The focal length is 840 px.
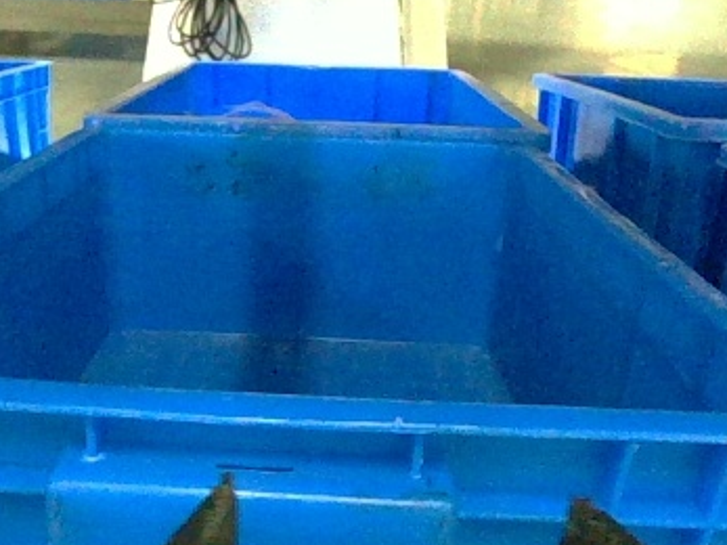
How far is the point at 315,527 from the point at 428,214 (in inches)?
16.84

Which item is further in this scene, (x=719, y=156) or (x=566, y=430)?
(x=719, y=156)

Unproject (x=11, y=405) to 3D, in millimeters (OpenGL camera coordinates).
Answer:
(-86, -32, -197)

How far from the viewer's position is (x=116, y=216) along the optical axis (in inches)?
23.86

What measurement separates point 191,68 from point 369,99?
0.220 m

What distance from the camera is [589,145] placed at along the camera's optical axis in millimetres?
877

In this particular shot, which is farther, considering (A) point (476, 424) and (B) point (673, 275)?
(B) point (673, 275)

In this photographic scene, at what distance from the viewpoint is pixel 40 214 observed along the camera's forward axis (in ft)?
1.533

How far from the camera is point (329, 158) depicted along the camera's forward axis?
1.975 ft

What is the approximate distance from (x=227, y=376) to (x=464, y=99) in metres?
0.499

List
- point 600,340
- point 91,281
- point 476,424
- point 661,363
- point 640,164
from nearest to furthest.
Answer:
1. point 476,424
2. point 661,363
3. point 600,340
4. point 91,281
5. point 640,164

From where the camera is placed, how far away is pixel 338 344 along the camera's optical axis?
2.082 ft

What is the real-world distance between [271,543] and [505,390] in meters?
0.395

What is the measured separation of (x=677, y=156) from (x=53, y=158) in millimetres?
459

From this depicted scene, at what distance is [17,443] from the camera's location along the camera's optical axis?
207mm

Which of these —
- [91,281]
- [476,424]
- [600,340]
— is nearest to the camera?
[476,424]

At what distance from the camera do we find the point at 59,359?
1.669 ft

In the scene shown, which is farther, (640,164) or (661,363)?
(640,164)

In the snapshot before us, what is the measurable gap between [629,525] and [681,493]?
0.016m

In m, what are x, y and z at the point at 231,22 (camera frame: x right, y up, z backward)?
(-0.205, 0.383, -1.307)

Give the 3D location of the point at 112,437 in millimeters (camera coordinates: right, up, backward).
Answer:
(-64, -42, -207)

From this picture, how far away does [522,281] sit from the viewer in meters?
0.558

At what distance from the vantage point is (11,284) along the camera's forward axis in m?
0.421
